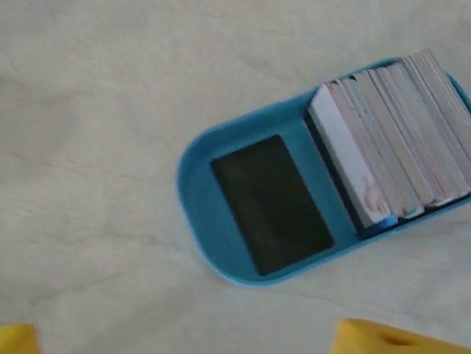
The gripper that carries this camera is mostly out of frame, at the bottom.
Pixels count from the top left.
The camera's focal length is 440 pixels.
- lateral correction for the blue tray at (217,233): Right
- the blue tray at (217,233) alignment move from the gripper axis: Right 24 mm, down 87 mm
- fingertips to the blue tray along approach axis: 179 mm
